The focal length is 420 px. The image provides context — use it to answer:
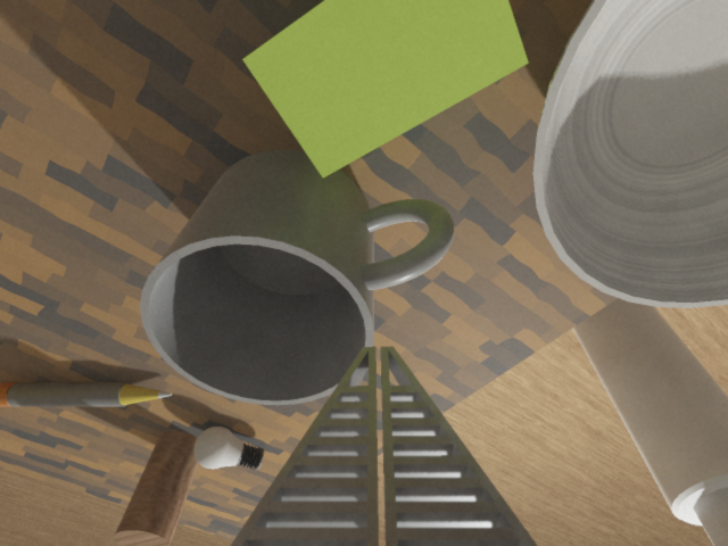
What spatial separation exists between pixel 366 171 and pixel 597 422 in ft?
4.758

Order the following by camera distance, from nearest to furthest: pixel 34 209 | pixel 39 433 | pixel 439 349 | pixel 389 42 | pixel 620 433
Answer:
pixel 389 42
pixel 34 209
pixel 439 349
pixel 39 433
pixel 620 433

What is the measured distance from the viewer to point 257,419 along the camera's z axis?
0.317m

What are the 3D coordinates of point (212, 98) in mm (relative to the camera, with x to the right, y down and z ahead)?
(-65, -75, 180)

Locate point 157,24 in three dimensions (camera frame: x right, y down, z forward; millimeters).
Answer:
(-81, -97, 164)

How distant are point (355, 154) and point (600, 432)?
1550 millimetres

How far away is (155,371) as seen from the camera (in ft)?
0.940

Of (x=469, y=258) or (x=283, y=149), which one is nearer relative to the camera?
(x=283, y=149)

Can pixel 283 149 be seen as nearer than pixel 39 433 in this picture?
Yes

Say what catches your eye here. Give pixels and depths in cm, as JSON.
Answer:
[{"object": "bulb", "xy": [225, 451], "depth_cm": 30.4}, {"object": "cylinder", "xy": [159, 493], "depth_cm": 29.1}, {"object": "block", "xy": [381, 68], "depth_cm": 12.3}, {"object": "marker", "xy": [74, 394], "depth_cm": 28.2}, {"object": "mug", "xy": [273, 296], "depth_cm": 23.4}]

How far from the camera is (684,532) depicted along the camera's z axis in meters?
1.776

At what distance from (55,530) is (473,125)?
99.95 inches

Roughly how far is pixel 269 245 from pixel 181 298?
0.229 ft

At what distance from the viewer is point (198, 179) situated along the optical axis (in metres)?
0.202

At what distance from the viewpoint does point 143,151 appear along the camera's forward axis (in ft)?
0.639

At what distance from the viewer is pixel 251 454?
1.035 ft

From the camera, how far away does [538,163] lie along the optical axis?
0.143 meters

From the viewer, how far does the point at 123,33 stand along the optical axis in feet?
0.545
